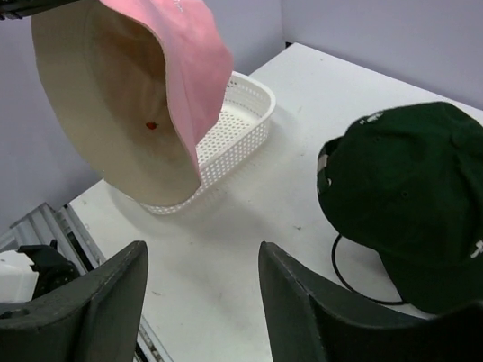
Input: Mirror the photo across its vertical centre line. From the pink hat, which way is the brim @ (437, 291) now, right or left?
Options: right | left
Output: left
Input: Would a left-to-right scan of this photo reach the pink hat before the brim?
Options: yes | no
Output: yes
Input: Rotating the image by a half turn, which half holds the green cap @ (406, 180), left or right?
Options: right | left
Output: left
